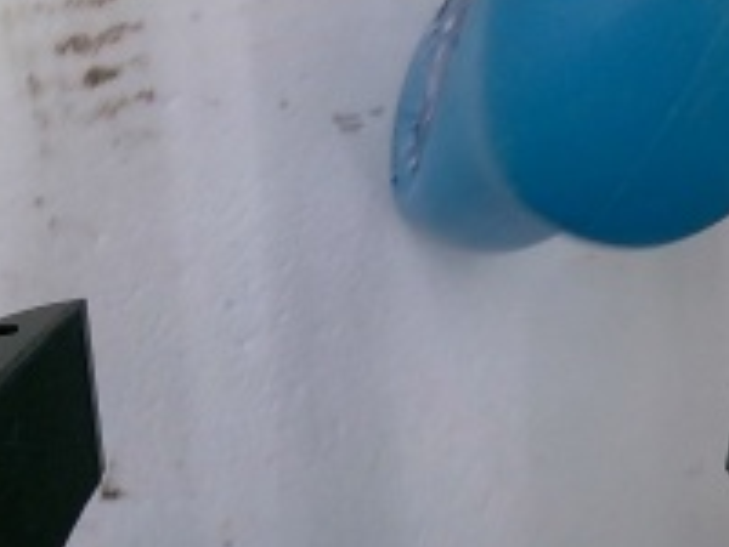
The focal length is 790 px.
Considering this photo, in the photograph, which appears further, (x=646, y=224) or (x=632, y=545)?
(x=632, y=545)

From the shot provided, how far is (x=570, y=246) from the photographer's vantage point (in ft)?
0.856

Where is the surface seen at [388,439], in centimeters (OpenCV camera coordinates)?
(0.8, 5.5, 25.9)

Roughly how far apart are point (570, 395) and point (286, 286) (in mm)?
101

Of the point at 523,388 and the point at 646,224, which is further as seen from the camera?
the point at 523,388

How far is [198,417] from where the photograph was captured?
0.256m

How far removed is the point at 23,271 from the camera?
253 mm

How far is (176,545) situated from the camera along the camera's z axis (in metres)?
0.256

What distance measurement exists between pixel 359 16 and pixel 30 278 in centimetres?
13.5

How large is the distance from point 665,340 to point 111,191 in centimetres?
18.8

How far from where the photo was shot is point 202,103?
0.254m

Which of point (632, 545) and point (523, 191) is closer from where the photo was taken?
point (523, 191)

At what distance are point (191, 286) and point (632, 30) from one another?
0.187m

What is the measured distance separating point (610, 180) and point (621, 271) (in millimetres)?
165

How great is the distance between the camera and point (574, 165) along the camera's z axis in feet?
0.347

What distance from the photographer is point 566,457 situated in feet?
0.860

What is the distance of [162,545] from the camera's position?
10.08 inches

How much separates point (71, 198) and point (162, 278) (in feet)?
0.127

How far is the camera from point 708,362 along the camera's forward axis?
26.4 cm

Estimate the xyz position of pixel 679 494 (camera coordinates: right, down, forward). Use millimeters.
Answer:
(106, 75, 264)

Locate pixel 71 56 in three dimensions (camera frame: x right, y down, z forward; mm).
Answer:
(-93, -69, 252)
